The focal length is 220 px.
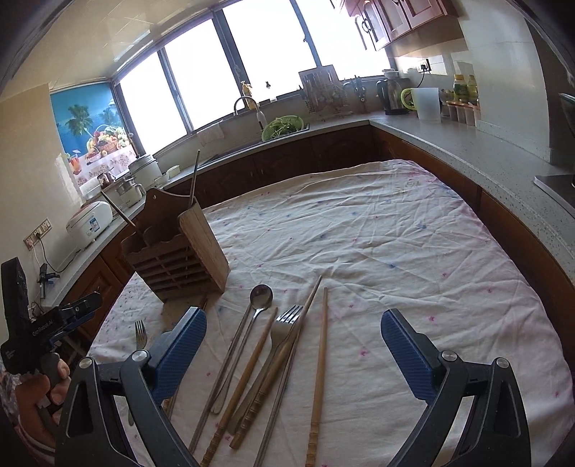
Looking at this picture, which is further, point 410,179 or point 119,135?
point 119,135

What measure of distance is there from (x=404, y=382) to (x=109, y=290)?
1244 millimetres

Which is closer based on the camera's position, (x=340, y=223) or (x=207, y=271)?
(x=207, y=271)

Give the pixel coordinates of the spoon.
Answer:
(261,297)

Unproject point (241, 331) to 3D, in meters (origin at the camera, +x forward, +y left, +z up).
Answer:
(0.261, 0.064, -0.107)

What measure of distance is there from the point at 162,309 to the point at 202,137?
1.75 meters

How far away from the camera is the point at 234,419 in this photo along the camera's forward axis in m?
0.17

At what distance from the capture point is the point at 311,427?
0.479 ft

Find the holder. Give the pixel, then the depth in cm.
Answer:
[175,250], 28.5 cm

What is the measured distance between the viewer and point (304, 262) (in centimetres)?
33.3

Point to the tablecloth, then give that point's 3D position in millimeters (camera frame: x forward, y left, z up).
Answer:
(377, 244), at (309, -126, 4)

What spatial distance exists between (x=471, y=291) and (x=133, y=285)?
663 millimetres

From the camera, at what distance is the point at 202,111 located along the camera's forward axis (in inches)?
66.08

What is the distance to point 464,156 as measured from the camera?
1.164ft

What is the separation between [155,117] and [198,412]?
2.49m

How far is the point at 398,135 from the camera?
26.49 inches

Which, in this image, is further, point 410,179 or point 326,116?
point 326,116

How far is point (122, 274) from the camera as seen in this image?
933mm

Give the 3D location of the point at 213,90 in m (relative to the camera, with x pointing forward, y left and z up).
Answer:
(1.550, 0.718, 1.421)

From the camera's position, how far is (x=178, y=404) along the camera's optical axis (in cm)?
18.7
